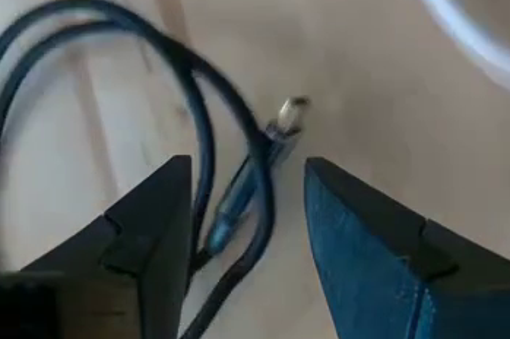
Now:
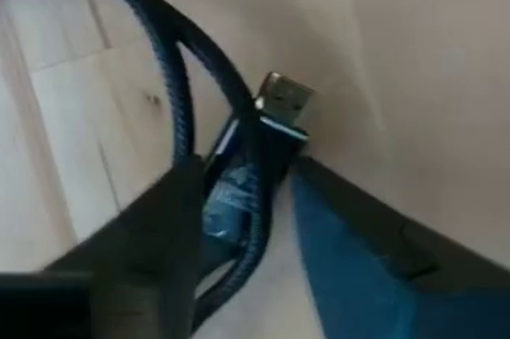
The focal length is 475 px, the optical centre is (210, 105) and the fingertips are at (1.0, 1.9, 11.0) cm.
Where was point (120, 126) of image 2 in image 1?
[157, 131]
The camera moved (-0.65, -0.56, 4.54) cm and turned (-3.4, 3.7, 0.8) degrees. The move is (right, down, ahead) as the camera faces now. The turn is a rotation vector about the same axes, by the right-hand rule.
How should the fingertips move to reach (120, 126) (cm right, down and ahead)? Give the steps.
Same point in image 1: (157, 131)
Lens distortion: small
Without the rotation = (157, 131) rotated by (3.4, -3.7, -0.8) degrees = (126, 104)
Disparity in y = 104 - 126 = -22 px
Pixels from centre = 104 - 105 = -1 px
Depth = (focal length * move down - pixels from centre * move ahead) / disparity = (475 * (-0.56) - (-1) * 4.54) / (-22) = (-266 - (-4.54)) / (-22) = -261.46 / (-22) = 11.9 cm
Right of the camera = (x - centre x) * depth / focal length = (120 - 210) * 11.9 / 475 = -2.3 cm
Down from the camera = (y - centre y) * depth / focal length = (126 - 105) * 11.9 / 475 = 0.5 cm
From the fingertips = (right, down, depth) - fingertips = (-2.3, 0.5, 11.9) - (1.0, 1.9, 11.0) = (-3.3, -1.4, 0.9) cm
Would the fingertips close on that exact spot? maybe
